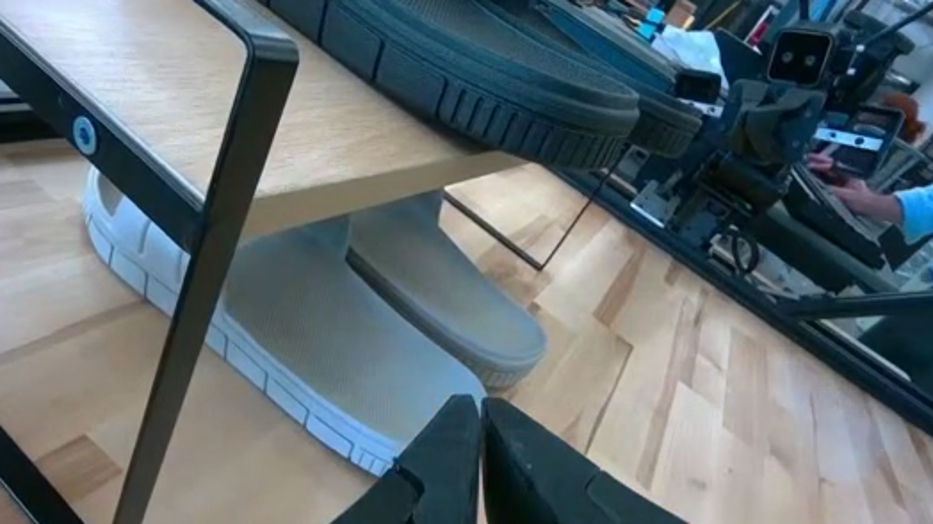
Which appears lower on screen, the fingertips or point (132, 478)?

In the image, point (132, 478) appears lower than the fingertips.

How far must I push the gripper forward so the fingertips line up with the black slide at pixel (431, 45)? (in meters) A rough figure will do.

The black slide at pixel (431, 45) is 0.10m ahead.

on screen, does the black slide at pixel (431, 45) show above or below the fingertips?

The black slide at pixel (431, 45) appears above the fingertips in the photo.

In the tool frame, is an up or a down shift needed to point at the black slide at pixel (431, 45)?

Shift up.

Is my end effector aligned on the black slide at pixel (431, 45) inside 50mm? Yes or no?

No

